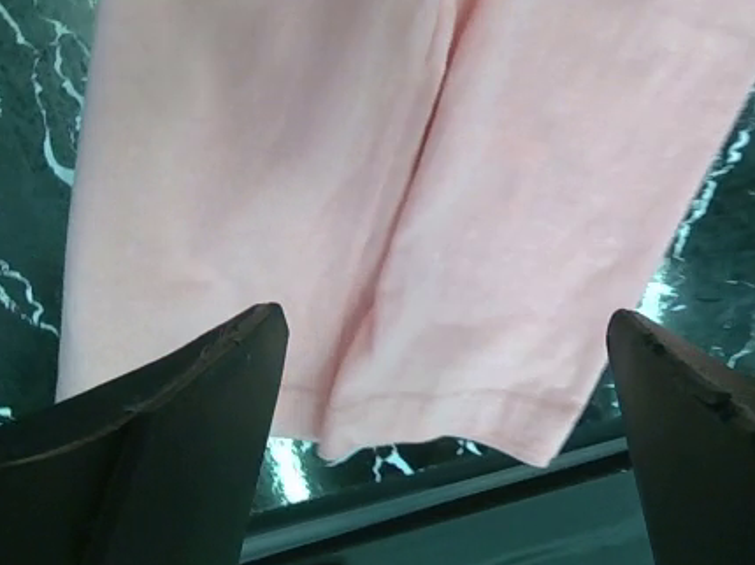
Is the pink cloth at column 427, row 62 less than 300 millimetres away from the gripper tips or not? yes
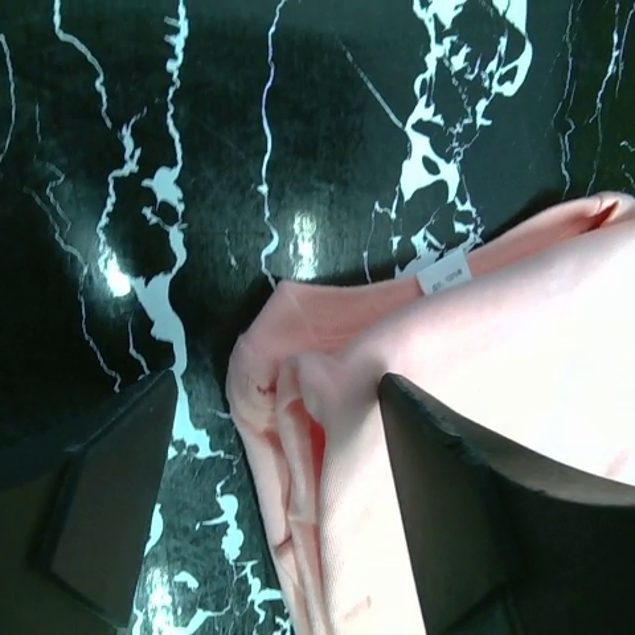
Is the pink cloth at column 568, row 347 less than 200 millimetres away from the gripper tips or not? yes
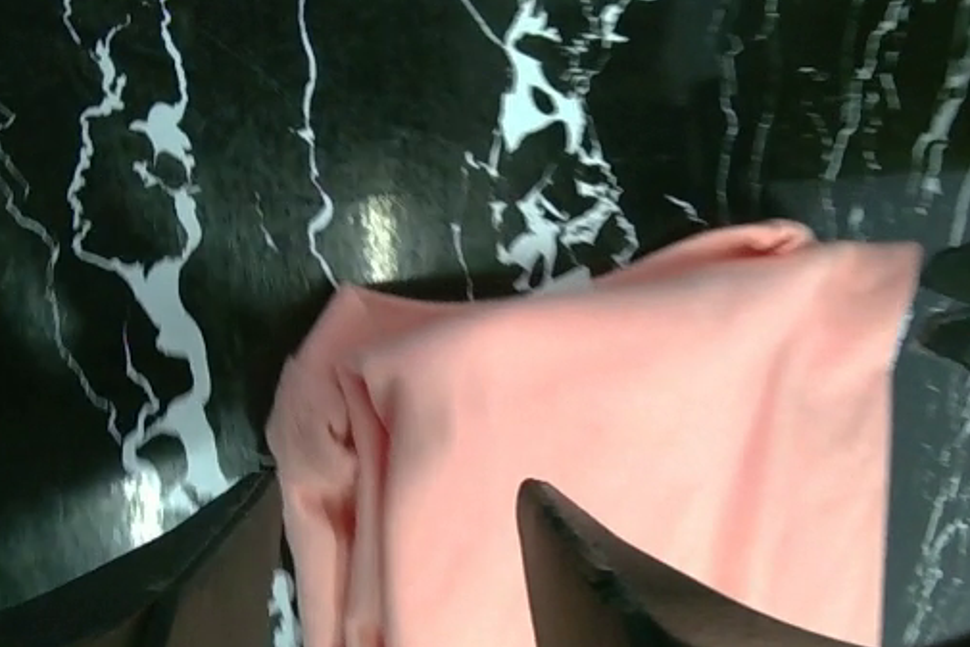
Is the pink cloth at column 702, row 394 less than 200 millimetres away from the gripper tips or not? yes
